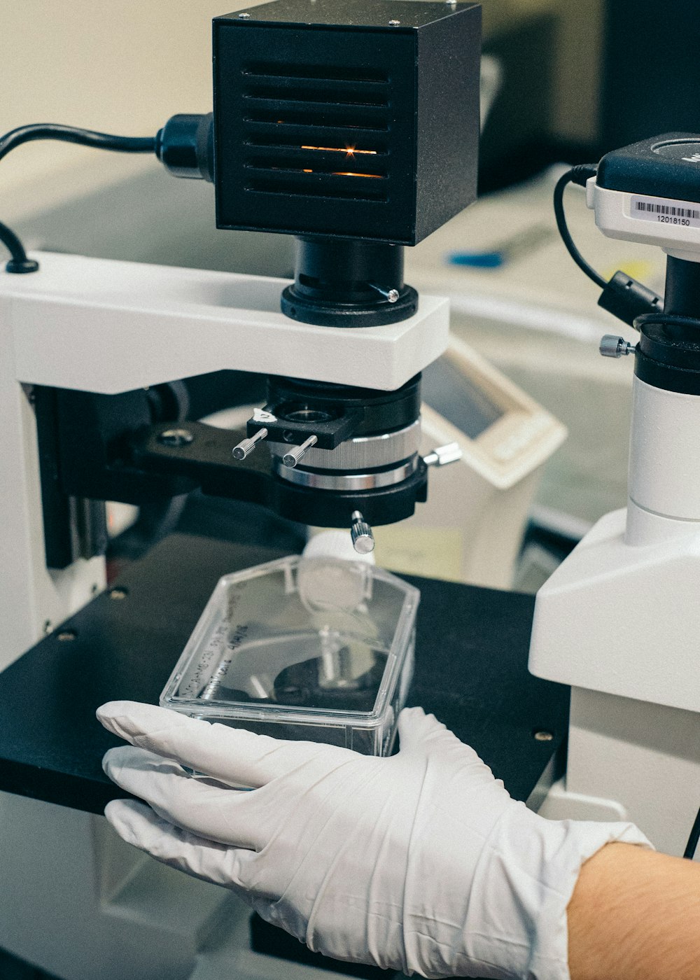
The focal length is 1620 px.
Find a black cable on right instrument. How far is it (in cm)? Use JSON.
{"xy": [621, 283], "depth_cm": 69.8}
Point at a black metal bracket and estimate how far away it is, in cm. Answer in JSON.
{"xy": [261, 481], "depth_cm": 73.9}
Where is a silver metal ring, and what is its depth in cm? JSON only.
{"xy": [360, 450], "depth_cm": 69.1}
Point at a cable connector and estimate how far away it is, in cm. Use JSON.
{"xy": [187, 146], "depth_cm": 69.5}
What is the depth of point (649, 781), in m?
0.696
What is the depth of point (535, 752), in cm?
71.6
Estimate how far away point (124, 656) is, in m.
0.783
